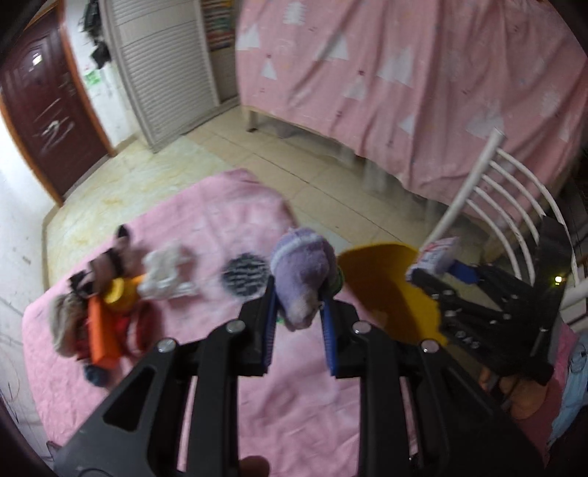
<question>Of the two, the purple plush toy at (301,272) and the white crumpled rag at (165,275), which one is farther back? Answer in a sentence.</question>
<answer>Of the two, the purple plush toy at (301,272) and the white crumpled rag at (165,275), the farther is the white crumpled rag.</answer>
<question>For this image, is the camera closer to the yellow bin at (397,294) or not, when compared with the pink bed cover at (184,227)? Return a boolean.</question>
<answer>False</answer>
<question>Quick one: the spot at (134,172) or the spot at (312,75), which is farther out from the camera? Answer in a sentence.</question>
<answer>Of the two, the spot at (312,75) and the spot at (134,172), the farther is the spot at (134,172).</answer>
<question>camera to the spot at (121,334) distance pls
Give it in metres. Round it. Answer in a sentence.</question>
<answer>Judging by eye, the spot at (121,334) is 0.16 metres from the camera.</answer>
